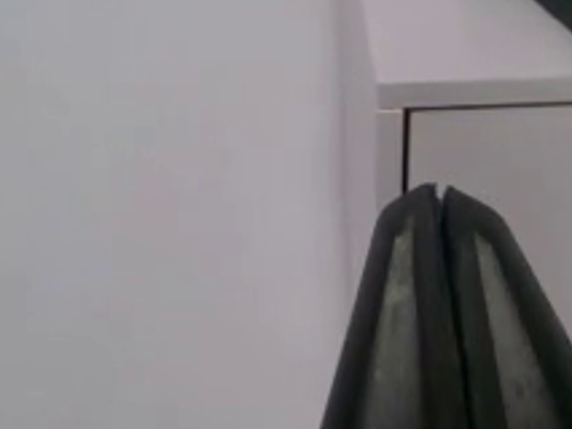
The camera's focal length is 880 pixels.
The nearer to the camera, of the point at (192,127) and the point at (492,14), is the point at (492,14).
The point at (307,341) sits 675 mm from the camera.
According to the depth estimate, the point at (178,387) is 703 mm from the camera.
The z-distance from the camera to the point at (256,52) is 547 mm.
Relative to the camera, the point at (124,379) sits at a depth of 698 mm.
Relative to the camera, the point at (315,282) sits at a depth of 643 mm.
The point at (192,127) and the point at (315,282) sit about 151 mm from each other.
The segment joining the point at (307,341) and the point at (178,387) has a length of 113 mm.
